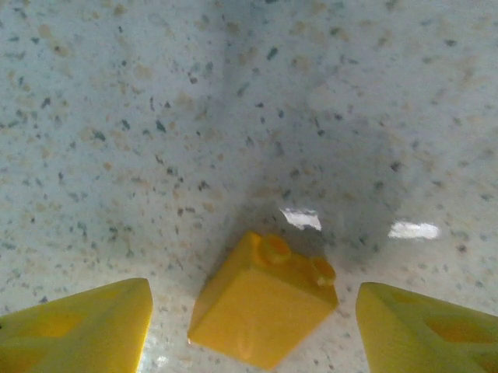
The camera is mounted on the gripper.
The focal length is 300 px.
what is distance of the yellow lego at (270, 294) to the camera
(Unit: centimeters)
8.4
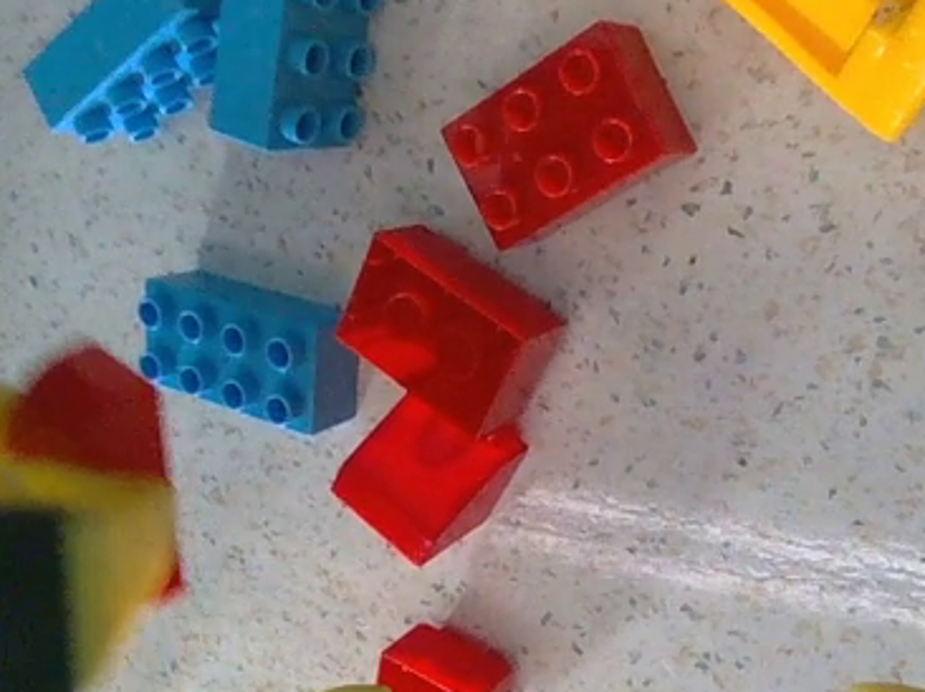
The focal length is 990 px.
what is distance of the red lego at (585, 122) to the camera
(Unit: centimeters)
21.2
